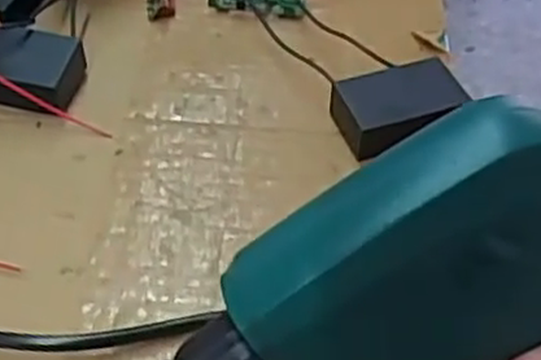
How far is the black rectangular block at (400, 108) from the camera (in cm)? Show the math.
Endpoints: (338, 130), (446, 66)
Real size ≈ 4.9 cm
Size in the image = sqrt((446 - 338)^2 + (130 - 66)^2) = 126 px
Focal length ≈ 850 px
Distance = focal length * real size / size in the image = 850 * 4.9 / 126 = 33.1 cm
